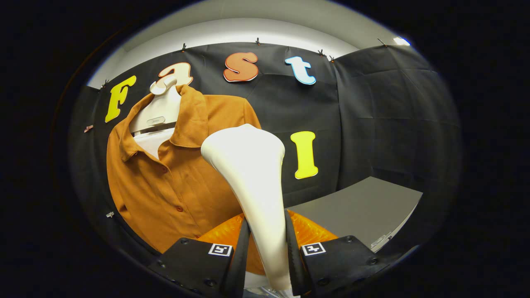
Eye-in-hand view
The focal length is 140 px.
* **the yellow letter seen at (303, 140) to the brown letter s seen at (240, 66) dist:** 24.9 inches
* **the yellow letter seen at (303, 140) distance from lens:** 31.6 inches
